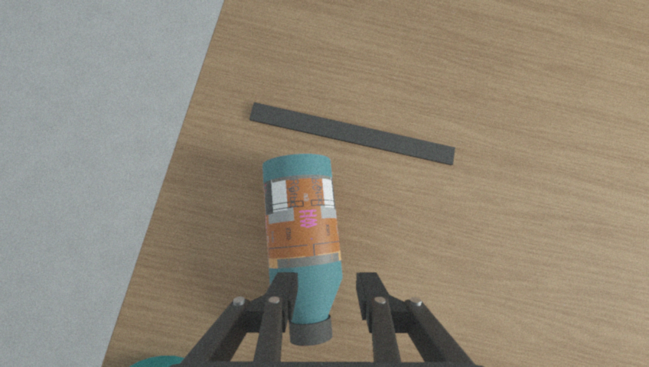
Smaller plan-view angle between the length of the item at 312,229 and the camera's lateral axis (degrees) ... 84
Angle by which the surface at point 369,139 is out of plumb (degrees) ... 90
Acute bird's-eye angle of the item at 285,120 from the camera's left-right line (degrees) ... 12
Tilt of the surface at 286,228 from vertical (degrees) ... 67
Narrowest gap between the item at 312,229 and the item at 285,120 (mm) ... 30
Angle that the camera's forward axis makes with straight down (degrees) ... 11
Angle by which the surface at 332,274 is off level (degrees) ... 43
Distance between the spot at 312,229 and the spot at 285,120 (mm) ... 110
